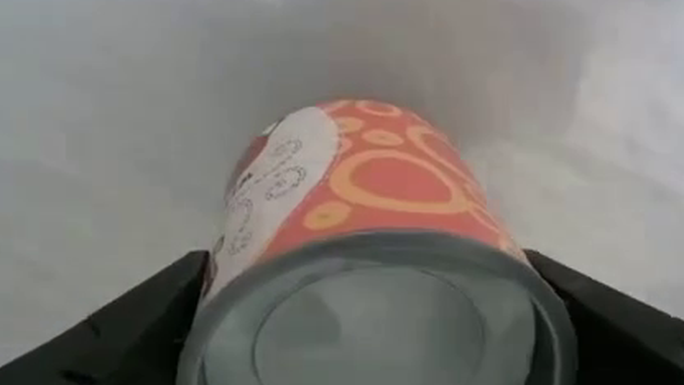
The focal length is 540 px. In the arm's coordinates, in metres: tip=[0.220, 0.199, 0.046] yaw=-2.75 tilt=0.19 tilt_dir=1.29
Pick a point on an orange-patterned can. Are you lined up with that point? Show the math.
Orange-patterned can: at (370, 306)
Going straight down, the gripper lands at: (376, 282)
Offset right in the image ≈ 0.000 m
Offset up in the image ≈ 0.012 m, ignoring height (the point only appears below the landing spot because of the viewpoint)
Image right, in the arm's axes = (cos(yaw), sin(yaw)) = (cos(-2.75), sin(-2.75)) = (-0.924, -0.382)
Image up, in the arm's axes = (-sin(yaw), cos(yaw)) = (0.382, -0.924)
Move = offset right × image right + offset up × image up = 0.000 × (-0.924, -0.382) + 0.012 × (0.382, -0.924) = (0.005, -0.011) m
Target = tip + move = (0.220, 0.199) + (0.005, -0.011) = (0.225, 0.188) m
Length of the move = √(0.005² + (-0.011)²) = 0.012 m
Lined up (within 0.02 m)? 0.012 < 0.02, so yes
